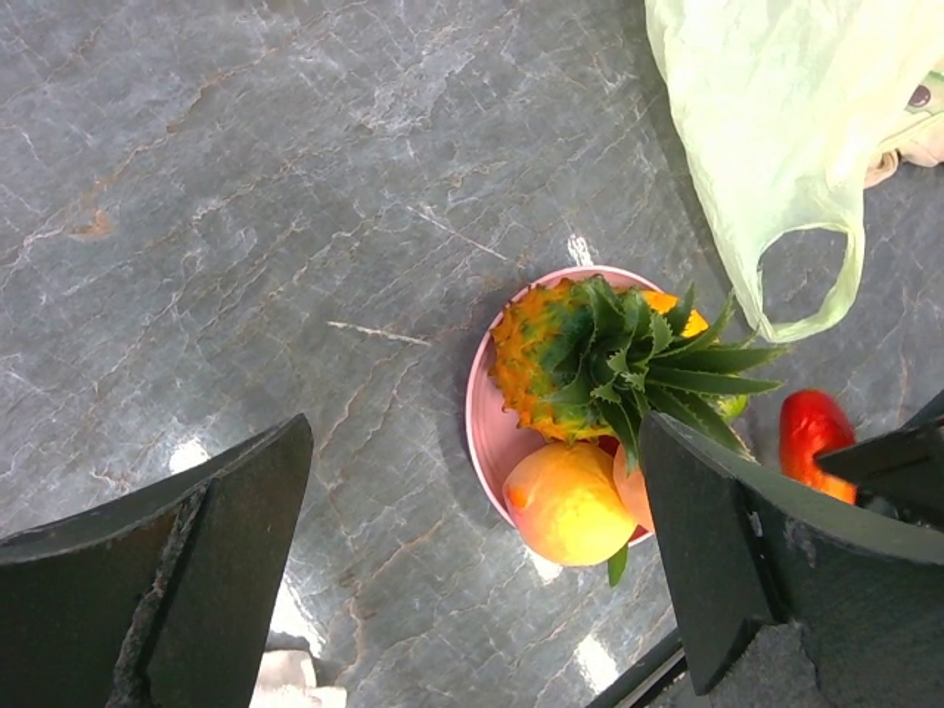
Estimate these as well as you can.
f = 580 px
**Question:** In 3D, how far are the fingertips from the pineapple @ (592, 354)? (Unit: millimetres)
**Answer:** 152 mm.

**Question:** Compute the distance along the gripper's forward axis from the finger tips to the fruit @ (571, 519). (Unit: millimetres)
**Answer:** 58 mm.

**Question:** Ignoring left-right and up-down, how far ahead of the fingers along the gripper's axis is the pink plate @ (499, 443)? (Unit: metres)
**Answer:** 0.122 m.

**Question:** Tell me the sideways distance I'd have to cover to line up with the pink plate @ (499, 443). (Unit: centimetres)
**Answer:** 1.4 cm to the right.

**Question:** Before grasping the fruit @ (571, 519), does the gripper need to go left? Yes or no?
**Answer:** No.

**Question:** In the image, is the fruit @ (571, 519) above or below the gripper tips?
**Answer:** Below.

